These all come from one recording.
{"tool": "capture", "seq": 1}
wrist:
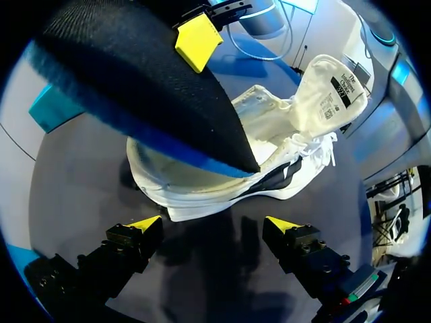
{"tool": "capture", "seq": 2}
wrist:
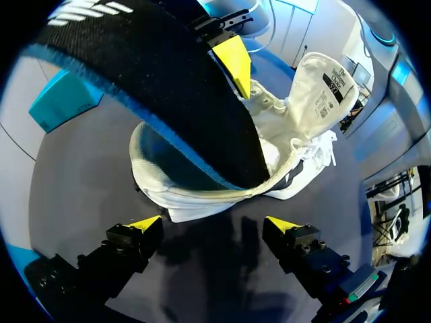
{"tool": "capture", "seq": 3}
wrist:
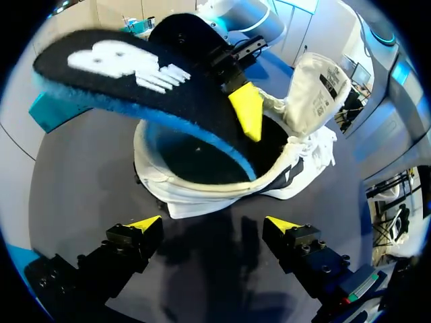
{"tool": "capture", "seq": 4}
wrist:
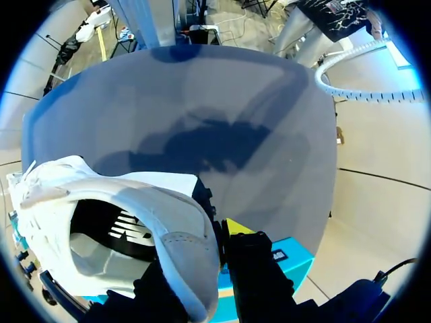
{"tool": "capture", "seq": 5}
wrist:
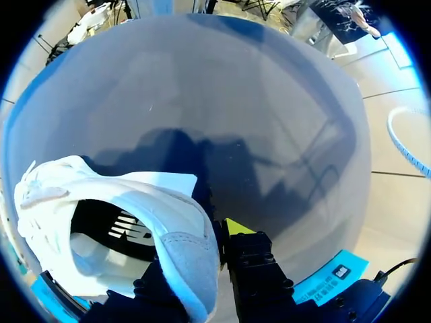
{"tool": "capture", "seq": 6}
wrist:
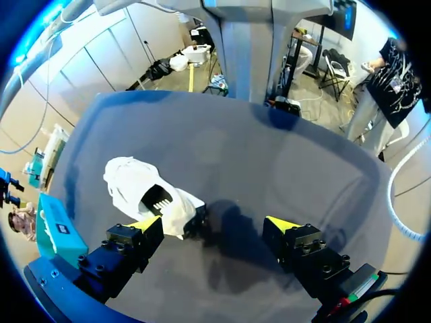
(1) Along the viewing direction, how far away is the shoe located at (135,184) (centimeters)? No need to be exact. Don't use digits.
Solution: Twenty-three centimetres
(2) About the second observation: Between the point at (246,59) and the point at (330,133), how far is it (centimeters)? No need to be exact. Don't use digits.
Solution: Sixteen centimetres
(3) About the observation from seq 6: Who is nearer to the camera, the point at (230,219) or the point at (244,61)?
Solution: The point at (230,219)
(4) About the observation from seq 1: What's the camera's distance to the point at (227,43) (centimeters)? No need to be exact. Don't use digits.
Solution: Forty-six centimetres
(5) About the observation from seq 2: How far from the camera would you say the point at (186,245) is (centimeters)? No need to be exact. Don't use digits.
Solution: Sixteen centimetres
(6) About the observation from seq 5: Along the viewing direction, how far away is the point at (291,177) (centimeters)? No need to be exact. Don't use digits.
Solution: Twenty centimetres
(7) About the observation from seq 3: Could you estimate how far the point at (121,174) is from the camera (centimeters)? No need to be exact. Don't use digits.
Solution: Nineteen centimetres
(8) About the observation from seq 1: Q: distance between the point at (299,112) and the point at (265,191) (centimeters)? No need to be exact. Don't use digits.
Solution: Ten centimetres
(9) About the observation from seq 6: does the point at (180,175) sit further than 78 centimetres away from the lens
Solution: No
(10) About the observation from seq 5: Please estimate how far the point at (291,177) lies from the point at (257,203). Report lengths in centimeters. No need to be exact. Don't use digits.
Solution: Seven centimetres
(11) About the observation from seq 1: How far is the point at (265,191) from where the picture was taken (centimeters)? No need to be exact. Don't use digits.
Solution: Seventeen centimetres
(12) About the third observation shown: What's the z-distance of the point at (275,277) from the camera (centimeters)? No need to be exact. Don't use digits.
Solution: Fourteen centimetres
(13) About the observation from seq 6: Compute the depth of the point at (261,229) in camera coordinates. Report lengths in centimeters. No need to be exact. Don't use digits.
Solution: Twenty-six centimetres
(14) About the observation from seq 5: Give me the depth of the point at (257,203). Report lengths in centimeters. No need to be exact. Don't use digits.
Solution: Nineteen centimetres
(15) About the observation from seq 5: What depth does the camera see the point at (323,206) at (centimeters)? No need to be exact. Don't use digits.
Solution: Twenty-two centimetres
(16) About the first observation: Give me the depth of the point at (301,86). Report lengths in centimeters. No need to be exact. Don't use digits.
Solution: Eleven centimetres
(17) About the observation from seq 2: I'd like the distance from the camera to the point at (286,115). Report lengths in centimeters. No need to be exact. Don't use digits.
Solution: Fourteen centimetres
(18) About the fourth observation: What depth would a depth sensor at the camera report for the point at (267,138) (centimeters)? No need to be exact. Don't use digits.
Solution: Thirty-seven centimetres
